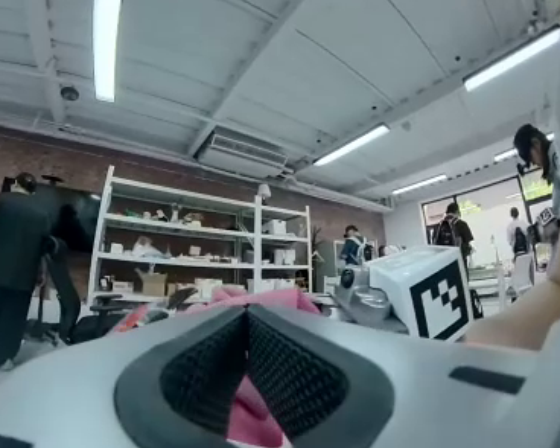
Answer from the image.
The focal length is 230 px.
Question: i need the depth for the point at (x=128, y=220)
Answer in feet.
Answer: Roughly 7.4 feet

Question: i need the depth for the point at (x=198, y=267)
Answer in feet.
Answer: Roughly 9.9 feet

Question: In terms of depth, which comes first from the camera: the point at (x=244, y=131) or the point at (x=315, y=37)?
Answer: The point at (x=315, y=37)

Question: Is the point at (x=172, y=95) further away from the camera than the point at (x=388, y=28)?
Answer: Yes

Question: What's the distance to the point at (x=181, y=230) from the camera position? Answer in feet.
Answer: Roughly 9.3 feet

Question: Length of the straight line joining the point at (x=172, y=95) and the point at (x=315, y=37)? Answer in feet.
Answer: Roughly 5.9 feet

